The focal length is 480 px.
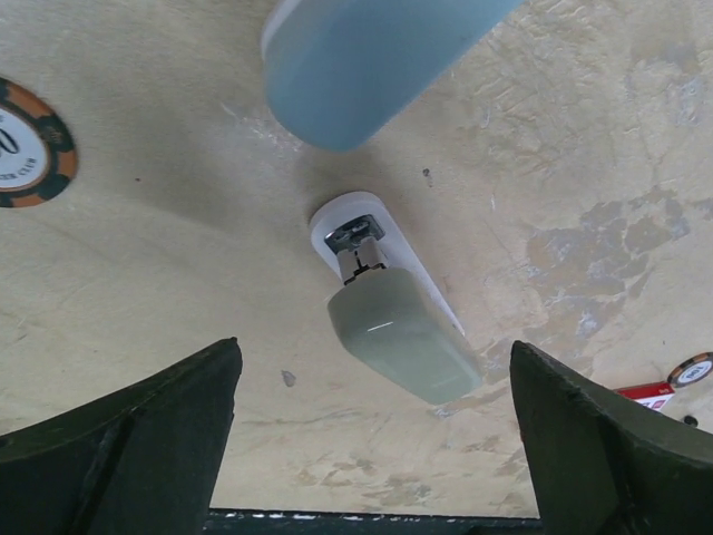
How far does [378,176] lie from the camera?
0.169 m

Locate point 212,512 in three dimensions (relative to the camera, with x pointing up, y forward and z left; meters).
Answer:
(-0.161, 0.321, 0.094)

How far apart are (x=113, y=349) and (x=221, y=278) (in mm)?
58

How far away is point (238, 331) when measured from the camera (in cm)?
21.0

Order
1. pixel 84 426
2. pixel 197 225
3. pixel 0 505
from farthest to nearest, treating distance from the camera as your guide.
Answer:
pixel 197 225, pixel 84 426, pixel 0 505

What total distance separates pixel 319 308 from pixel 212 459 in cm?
9.1

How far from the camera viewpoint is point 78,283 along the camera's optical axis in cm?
17.7

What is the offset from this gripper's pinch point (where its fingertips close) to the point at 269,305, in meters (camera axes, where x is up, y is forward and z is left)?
(0.010, 0.054, 0.042)

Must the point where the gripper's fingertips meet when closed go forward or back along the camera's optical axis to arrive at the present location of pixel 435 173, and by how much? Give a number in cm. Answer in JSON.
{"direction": "forward", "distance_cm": 2.5}

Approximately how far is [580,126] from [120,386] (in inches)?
8.60

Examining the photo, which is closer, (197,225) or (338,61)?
(338,61)

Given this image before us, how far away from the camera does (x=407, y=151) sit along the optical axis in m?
0.164

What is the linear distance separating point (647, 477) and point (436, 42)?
0.087 meters

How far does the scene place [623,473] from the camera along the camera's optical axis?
0.072m

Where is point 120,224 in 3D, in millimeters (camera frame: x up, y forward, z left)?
(14, 164, 77)

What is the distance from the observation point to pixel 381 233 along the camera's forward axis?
0.583 ft

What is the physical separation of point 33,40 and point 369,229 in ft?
0.346

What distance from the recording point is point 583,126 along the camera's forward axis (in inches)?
6.69

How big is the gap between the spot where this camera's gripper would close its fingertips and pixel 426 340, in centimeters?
1.7

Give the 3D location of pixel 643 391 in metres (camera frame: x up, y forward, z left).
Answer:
(-0.091, 0.329, -0.209)

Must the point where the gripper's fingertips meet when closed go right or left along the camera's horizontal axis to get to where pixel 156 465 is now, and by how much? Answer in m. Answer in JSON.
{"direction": "left", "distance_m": 0.045}

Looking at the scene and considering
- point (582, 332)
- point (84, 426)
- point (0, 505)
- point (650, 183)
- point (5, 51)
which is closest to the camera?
point (0, 505)

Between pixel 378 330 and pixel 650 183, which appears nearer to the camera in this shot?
pixel 378 330

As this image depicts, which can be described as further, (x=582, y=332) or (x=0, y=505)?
(x=582, y=332)

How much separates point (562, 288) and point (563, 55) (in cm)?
12.1

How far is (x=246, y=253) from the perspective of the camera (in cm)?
18.2

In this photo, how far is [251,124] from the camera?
0.487 ft
